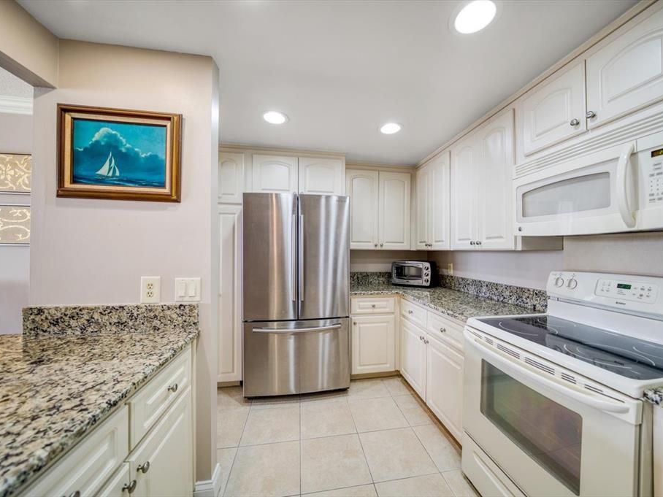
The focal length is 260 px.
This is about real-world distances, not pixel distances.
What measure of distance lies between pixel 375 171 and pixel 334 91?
1433mm

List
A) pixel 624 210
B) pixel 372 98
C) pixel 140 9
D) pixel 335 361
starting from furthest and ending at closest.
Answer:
pixel 335 361, pixel 372 98, pixel 140 9, pixel 624 210

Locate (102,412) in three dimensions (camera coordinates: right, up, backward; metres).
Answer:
(-0.57, -0.41, -0.69)

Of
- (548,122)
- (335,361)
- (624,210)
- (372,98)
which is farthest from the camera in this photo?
(335,361)

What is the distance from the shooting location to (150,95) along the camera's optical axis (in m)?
1.38

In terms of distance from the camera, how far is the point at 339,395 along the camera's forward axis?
7.76 feet

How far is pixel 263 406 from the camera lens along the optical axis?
88.7 inches

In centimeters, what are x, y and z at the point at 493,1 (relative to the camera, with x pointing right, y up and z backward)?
(63, 96, -99)

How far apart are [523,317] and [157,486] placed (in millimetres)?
1884

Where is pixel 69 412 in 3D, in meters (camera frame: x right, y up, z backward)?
(-0.62, -0.39, -0.67)

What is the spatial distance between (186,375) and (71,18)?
5.44 ft

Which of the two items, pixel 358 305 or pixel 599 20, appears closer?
pixel 599 20

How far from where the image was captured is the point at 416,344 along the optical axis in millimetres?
2253

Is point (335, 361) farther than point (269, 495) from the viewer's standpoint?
Yes

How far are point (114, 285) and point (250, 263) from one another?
0.97 meters

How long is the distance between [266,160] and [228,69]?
3.70 feet

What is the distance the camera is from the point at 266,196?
7.37 ft

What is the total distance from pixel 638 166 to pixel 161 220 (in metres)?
2.08

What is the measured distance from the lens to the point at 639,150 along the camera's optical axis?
0.95m

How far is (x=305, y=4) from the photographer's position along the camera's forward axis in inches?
42.2

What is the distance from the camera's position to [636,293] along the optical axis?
1.10m

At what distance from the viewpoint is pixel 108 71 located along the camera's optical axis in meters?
1.36

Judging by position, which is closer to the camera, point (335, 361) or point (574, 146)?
point (574, 146)
